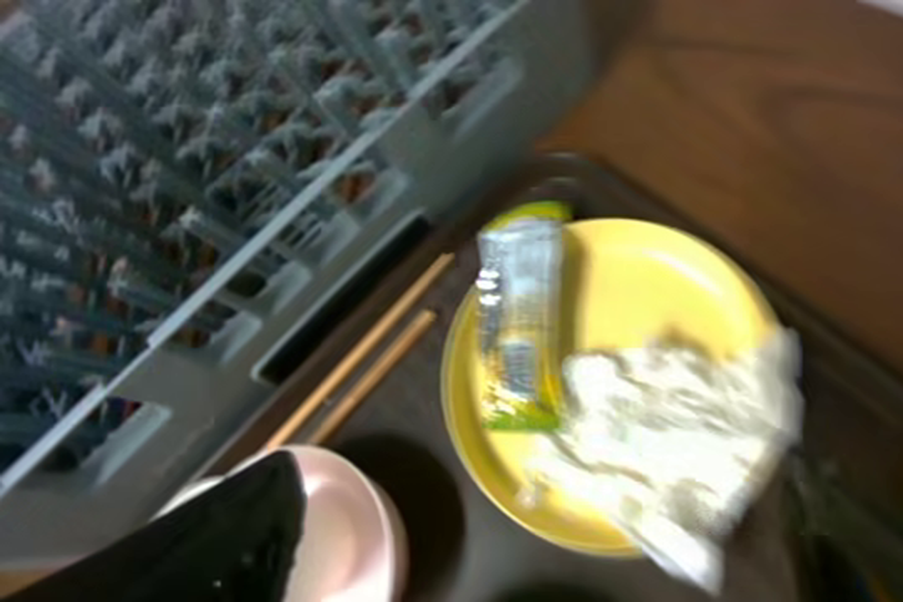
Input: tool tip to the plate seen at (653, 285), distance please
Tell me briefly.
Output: Roughly 242 millimetres.
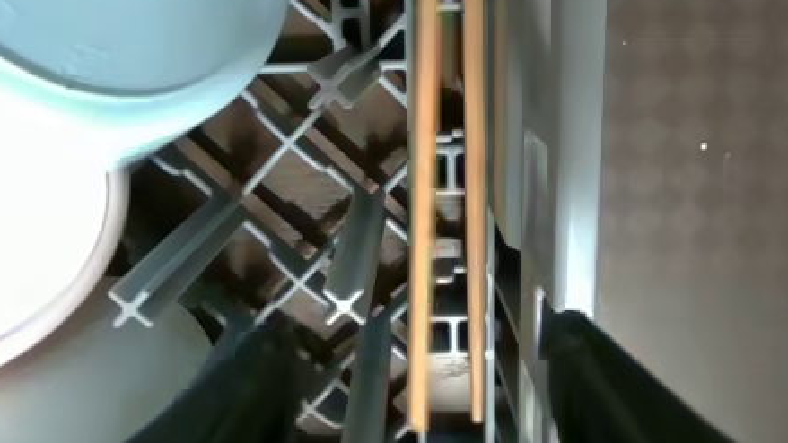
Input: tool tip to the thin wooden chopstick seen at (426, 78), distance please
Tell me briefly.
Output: Roughly 109 millimetres.
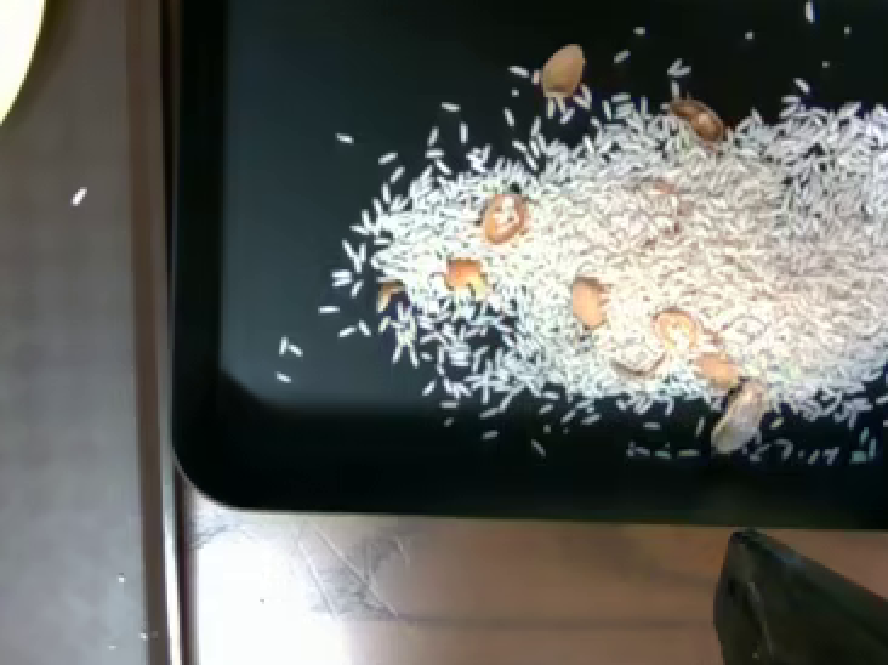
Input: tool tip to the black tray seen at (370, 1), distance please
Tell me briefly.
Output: Roughly 225 millimetres.
